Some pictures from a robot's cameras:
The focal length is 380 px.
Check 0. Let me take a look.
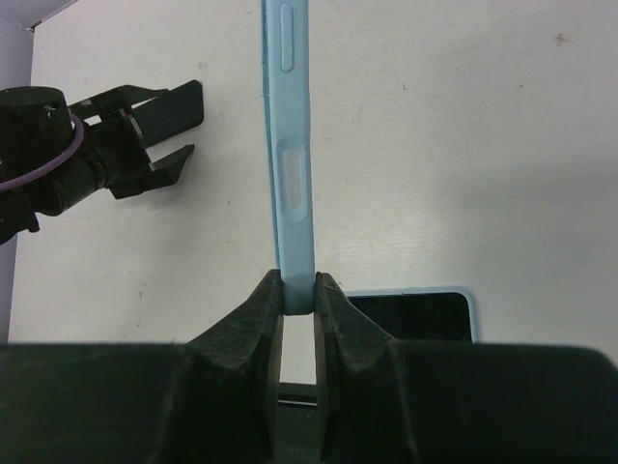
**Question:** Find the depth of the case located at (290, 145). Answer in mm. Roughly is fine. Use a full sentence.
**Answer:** Looking through the camera, the case located at (290, 145) is about 115 mm away.

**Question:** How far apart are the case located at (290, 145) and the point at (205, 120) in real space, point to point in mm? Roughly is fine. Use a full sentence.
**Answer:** The segment joining the case located at (290, 145) and the point at (205, 120) has a length of 467 mm.

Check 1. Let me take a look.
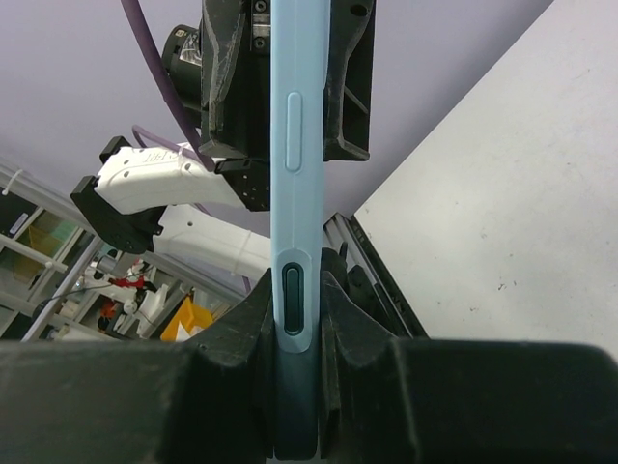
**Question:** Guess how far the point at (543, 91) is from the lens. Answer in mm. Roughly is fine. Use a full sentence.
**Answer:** The distance between the lens and the point at (543, 91) is 562 mm.

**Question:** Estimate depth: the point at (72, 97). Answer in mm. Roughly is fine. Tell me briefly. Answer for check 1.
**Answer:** The point at (72, 97) is at a depth of 634 mm.

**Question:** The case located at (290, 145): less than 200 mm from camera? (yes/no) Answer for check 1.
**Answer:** Yes

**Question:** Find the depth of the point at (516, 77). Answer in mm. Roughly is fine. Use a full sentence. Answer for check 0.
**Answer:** The point at (516, 77) lies at roughly 357 mm from the camera.

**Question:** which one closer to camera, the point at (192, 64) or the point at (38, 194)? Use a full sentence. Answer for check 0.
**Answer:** Between the point at (192, 64) and the point at (38, 194), the one more in the foreground is the point at (38, 194).

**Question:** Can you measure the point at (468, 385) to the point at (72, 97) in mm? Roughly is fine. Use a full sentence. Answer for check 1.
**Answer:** The point at (72, 97) lies at a distance from the point at (468, 385) of about 766 mm.

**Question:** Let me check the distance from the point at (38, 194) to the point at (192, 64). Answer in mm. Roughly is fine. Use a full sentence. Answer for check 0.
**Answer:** A string stretched from the point at (38, 194) to the point at (192, 64) would measure 307 mm.

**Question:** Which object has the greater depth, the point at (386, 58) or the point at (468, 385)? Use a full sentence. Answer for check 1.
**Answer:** Of the point at (386, 58) and the point at (468, 385), the one with the larger depth is the point at (386, 58).

